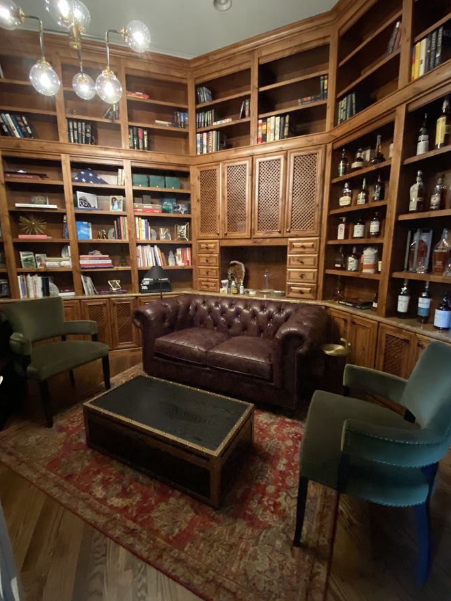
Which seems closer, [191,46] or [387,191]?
[387,191]

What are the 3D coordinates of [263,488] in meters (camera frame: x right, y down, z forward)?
(0.21, 1.03, 1.50)

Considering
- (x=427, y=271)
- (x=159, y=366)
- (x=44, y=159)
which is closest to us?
(x=427, y=271)

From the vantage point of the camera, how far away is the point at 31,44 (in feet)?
9.17

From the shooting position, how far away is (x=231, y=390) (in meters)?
2.31

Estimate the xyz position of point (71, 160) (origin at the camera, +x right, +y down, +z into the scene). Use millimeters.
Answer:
(-1730, -1574, 3092)

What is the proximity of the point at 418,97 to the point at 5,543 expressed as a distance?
2999mm

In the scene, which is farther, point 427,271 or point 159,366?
point 159,366

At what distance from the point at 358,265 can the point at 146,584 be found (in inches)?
106

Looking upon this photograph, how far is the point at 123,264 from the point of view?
11.9 feet

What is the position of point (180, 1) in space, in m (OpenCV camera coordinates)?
(-0.38, -2.51, 2.30)

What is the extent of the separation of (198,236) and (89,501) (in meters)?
2.79

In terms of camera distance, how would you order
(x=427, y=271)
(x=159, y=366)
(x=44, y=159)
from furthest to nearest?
(x=44, y=159)
(x=159, y=366)
(x=427, y=271)

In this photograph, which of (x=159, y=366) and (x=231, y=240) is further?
(x=231, y=240)

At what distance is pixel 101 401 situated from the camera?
5.67 ft

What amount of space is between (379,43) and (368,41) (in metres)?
0.21

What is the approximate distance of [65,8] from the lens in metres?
1.32

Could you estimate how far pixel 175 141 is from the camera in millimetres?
3535

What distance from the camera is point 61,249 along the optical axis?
11.2 ft

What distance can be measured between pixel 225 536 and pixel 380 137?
10.1 feet

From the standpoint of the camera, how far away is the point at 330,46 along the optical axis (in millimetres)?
2490

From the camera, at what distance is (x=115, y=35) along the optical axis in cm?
284

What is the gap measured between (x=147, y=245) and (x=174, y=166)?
1.03 meters
